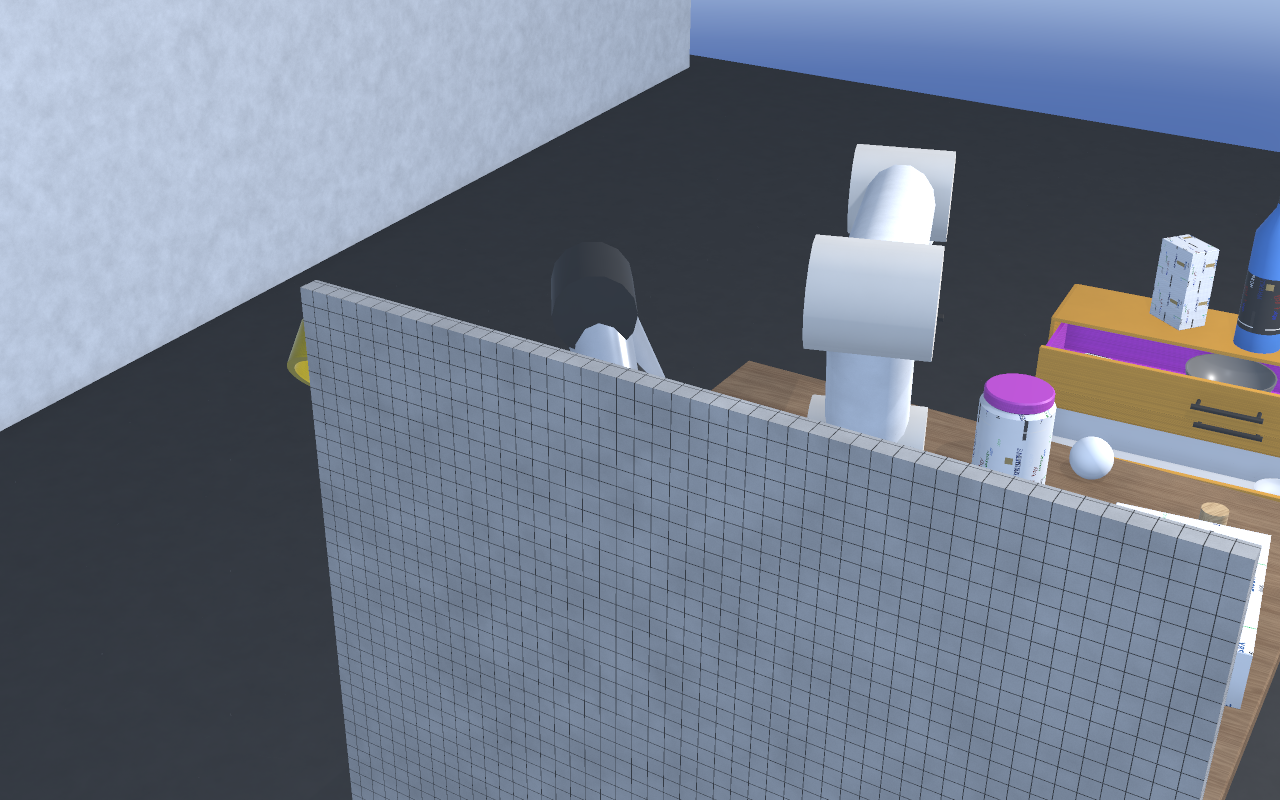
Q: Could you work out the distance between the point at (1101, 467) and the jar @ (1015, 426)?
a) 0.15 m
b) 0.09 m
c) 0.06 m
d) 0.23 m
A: a
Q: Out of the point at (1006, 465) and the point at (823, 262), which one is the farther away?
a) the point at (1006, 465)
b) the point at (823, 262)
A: a
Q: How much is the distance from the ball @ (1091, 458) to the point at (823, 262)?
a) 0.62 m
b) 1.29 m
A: a
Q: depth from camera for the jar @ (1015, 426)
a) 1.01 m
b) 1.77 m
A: b
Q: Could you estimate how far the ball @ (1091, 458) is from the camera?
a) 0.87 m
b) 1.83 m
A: b
